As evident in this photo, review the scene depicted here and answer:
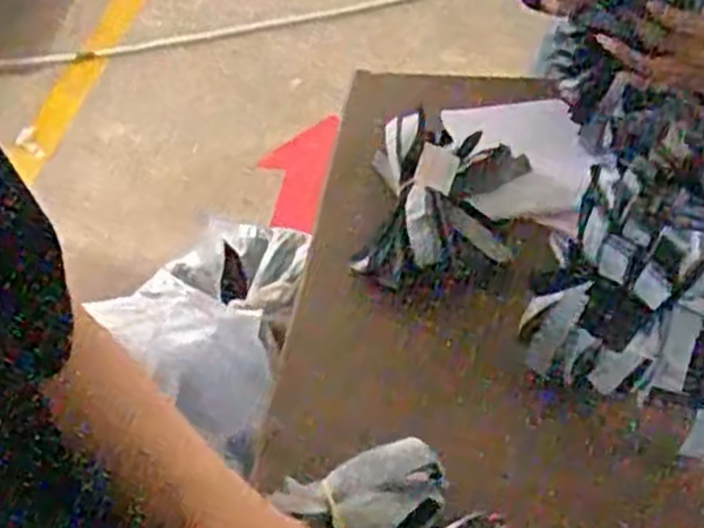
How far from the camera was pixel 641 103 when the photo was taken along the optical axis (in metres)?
0.854

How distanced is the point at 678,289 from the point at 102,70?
2107 mm

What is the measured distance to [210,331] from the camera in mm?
747

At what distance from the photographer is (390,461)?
60.9 cm

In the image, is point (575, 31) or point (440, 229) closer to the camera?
point (440, 229)

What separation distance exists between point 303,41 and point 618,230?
1895 mm

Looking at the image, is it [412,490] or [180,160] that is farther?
[180,160]

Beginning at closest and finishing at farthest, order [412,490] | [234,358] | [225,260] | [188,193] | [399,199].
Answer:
[412,490] < [234,358] < [399,199] < [225,260] < [188,193]

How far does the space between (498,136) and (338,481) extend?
45.0 centimetres

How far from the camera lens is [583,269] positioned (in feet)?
2.078

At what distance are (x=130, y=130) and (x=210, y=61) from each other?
28.5 cm

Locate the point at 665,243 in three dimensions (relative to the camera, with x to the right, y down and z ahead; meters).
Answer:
(0.201, -0.013, 0.574)

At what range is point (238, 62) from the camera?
237.7 centimetres

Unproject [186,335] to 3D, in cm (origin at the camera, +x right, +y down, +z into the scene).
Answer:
(-13.8, 6.0, 73.7)

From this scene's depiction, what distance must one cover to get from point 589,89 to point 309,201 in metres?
1.537

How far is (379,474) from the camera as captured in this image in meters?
0.597

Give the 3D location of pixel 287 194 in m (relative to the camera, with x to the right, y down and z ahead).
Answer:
(-0.169, -0.181, 2.308)

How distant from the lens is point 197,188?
2.340 m

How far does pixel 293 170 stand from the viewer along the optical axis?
7.537 ft

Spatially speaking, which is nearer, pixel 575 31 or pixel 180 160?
pixel 575 31

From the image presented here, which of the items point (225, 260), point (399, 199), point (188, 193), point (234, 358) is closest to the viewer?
point (234, 358)

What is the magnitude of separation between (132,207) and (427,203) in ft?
5.306

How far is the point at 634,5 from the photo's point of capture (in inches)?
32.72
